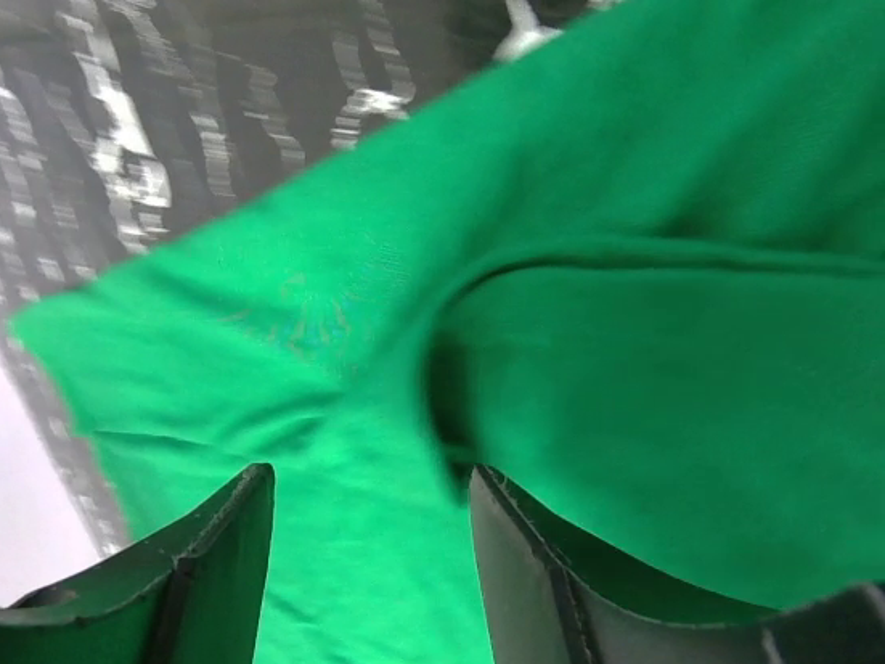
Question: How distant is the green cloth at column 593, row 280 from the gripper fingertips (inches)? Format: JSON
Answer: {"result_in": 2.6}

